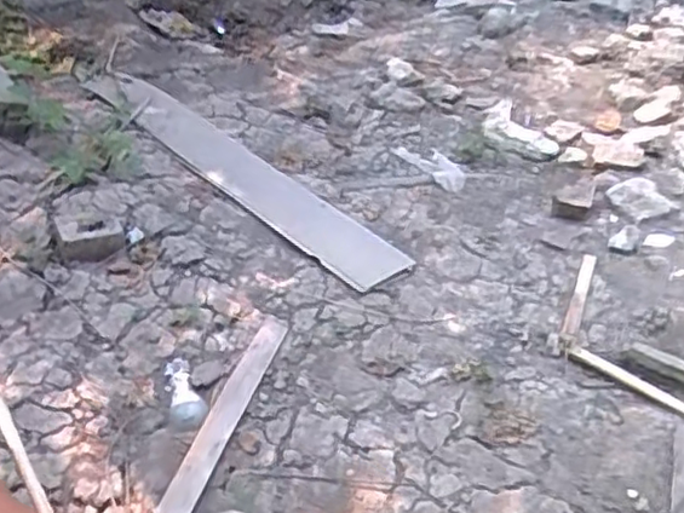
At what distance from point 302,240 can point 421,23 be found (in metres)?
0.887

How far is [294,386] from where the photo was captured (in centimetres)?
103.2

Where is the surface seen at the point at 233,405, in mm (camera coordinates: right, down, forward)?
(-140, 192, 980)

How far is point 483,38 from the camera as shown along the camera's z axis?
69.70 inches

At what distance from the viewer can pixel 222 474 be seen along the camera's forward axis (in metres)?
0.919

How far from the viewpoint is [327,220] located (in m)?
1.296

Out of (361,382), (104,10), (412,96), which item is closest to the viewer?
(361,382)

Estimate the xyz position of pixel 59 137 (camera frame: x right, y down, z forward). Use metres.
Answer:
(-0.513, -0.217, 1.372)

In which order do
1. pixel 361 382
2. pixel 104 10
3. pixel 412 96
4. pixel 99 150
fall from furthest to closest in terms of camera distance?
pixel 104 10 > pixel 412 96 > pixel 99 150 > pixel 361 382

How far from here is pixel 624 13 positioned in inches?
73.71

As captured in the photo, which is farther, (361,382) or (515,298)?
(515,298)

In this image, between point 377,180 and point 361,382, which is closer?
point 361,382

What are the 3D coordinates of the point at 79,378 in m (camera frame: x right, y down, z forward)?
(-0.345, 0.160, 0.991)

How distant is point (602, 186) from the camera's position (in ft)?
4.539

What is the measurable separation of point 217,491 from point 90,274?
1.350 feet

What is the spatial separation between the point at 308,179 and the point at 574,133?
21.16 inches

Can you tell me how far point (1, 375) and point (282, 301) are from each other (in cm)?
40.2

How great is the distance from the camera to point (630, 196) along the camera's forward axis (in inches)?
53.62

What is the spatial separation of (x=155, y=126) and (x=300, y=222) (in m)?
0.395

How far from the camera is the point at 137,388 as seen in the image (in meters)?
0.994

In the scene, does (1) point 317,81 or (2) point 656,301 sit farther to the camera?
(1) point 317,81

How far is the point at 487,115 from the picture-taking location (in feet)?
5.155

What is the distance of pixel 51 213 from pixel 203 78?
574mm
